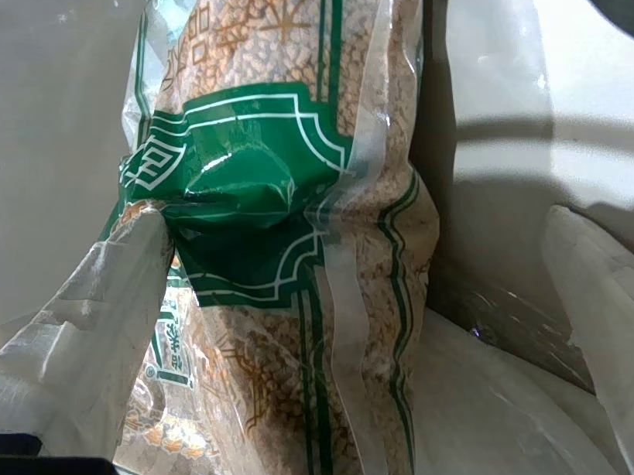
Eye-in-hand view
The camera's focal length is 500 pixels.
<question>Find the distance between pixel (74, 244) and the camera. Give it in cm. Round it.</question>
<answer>approx. 32 cm</answer>
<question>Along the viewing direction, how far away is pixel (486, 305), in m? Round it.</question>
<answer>approx. 0.16 m</answer>
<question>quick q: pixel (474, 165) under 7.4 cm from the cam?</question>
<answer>no</answer>
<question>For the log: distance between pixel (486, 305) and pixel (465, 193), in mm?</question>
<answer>approx. 39 mm</answer>
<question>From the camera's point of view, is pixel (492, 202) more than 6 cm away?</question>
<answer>yes</answer>
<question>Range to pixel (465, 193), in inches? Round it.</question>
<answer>approx. 6 in</answer>
